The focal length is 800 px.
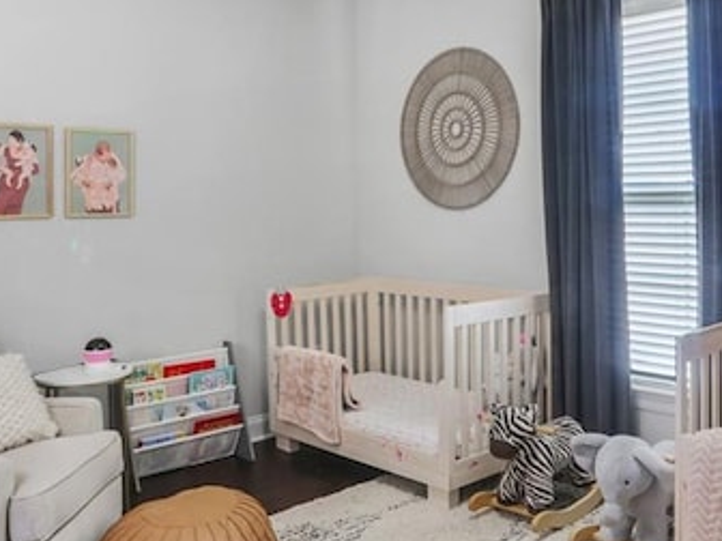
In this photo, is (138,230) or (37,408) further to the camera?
(138,230)

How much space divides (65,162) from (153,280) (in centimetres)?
69

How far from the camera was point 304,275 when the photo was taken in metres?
4.54

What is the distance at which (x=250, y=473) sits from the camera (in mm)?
3835

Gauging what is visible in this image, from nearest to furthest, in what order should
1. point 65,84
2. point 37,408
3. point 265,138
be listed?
point 37,408, point 65,84, point 265,138

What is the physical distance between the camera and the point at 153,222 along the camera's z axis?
156 inches

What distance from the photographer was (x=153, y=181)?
3.96 m

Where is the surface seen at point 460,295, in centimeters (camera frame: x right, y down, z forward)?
(50, 12, 396)

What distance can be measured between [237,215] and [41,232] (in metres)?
0.97

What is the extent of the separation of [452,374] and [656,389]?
894 mm

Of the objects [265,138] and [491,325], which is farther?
[265,138]

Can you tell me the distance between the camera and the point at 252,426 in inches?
171

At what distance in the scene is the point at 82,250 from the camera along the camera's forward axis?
3.77m

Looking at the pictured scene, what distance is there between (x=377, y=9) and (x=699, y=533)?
130 inches

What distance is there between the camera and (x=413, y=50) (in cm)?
429

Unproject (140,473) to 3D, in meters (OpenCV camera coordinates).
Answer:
(-1.01, 0.94, 3.87)

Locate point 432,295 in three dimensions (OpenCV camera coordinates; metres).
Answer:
(0.38, 0.12, 4.10)

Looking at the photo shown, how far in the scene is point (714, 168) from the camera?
2.89 m

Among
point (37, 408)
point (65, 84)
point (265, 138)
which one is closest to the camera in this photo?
point (37, 408)

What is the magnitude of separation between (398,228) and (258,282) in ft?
2.70

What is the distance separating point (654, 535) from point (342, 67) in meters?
3.09

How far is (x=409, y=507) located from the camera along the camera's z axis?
3.25m
